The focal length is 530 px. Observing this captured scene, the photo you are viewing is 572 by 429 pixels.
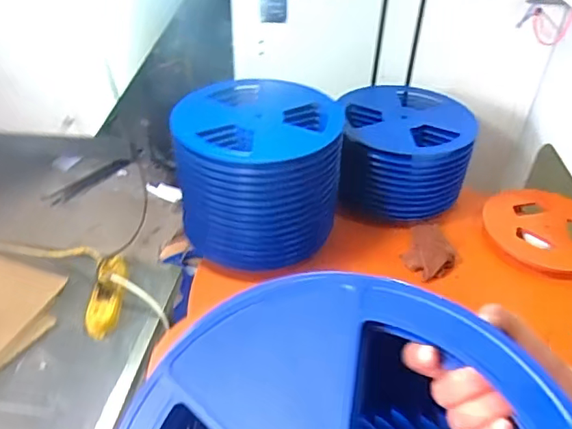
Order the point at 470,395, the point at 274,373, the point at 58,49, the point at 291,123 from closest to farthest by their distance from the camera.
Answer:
the point at 470,395
the point at 274,373
the point at 58,49
the point at 291,123

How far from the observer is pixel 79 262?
112.1cm

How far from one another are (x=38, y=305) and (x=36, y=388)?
0.627ft

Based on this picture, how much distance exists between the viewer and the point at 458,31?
130.1 cm

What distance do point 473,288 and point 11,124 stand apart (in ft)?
3.05

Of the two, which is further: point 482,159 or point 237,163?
point 482,159

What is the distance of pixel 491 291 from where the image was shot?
1.07 meters

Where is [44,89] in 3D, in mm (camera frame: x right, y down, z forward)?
(-410, -212, 889)

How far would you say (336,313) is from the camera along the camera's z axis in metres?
0.37

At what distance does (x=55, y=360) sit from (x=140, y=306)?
18.4 centimetres

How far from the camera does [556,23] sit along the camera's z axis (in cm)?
133.4

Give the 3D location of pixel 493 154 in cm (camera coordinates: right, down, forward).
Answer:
(56.6, -16.4, 143.8)

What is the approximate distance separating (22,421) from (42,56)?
0.61m

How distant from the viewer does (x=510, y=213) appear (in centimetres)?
120.2

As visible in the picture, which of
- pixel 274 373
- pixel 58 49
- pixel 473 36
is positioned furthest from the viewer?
pixel 473 36

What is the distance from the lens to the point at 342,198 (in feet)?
3.76

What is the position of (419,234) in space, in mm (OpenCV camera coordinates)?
(300, 45, 1187)

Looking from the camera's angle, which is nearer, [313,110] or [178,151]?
[178,151]

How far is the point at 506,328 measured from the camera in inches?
14.60

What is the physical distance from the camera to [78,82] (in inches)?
35.17

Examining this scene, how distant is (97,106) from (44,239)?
1.10 meters

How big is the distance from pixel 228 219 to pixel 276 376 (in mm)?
628

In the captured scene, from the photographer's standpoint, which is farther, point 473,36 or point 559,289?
point 473,36
